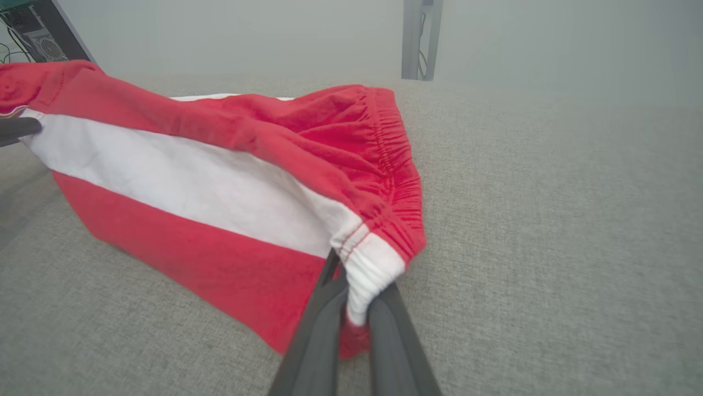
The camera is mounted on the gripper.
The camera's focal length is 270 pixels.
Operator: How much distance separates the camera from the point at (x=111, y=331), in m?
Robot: About 0.123 m
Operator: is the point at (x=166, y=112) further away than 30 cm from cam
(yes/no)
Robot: No
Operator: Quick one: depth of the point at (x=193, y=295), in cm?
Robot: About 12.9 cm
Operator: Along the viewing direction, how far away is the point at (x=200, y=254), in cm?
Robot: About 13.1 cm
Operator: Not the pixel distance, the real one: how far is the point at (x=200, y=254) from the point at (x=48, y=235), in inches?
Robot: About 5.3 in
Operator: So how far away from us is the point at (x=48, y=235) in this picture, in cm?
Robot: About 17.1 cm
